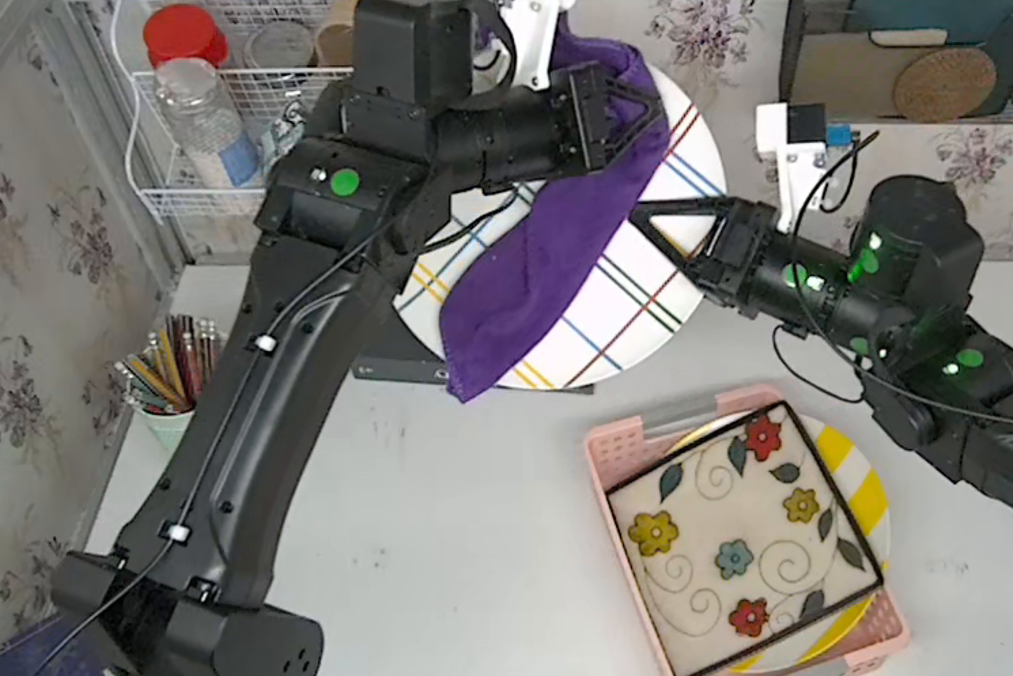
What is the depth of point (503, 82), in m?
0.587
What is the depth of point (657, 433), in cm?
99.9
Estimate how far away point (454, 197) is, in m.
0.553
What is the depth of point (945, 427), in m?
0.573
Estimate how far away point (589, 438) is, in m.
0.963
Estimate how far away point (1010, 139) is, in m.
1.162
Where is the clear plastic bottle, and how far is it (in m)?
(188, 87), 0.865 m
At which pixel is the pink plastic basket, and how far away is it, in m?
(638, 438), 0.985 m
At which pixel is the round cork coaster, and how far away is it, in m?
(934, 85), 0.990 m
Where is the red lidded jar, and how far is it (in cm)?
(172, 30), 92.2 cm
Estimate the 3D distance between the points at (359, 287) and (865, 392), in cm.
31.5
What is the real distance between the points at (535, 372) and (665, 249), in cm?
12.3
